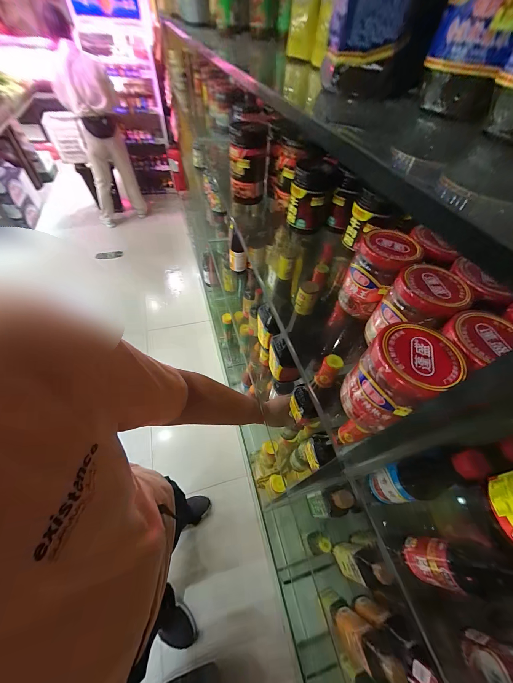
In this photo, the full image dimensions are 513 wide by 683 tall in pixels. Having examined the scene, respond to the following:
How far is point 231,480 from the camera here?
1340mm

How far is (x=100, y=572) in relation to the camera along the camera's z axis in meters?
0.262

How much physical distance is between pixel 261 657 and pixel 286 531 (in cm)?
44.8

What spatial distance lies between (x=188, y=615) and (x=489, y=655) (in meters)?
1.198

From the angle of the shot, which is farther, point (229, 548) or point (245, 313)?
point (229, 548)

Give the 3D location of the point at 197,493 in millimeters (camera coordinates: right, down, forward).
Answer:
(-313, 812, 1313)

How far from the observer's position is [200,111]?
109.9cm

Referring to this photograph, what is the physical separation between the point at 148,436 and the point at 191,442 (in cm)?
25.4

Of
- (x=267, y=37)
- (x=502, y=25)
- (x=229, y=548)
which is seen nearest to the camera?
(x=502, y=25)

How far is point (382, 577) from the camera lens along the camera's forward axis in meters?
0.459

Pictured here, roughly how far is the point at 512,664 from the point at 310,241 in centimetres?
79.7

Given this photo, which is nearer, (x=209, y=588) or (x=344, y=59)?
(x=344, y=59)

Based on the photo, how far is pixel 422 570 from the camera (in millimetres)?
369

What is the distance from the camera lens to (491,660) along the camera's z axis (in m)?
0.310

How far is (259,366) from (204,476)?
0.738m

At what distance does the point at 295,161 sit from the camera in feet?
1.318

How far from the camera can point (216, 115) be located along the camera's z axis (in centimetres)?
76.7

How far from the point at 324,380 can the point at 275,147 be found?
16.65 inches

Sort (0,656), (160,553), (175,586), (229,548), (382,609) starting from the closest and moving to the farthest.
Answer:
(0,656)
(160,553)
(382,609)
(175,586)
(229,548)

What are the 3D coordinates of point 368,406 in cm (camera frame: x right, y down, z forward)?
(9.3, 5.5, 20.6)

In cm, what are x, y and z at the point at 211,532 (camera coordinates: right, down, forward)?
(-22.5, 96.3, 124.0)

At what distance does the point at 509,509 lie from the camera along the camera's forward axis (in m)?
0.179

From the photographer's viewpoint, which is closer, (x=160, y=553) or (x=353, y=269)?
(x=353, y=269)
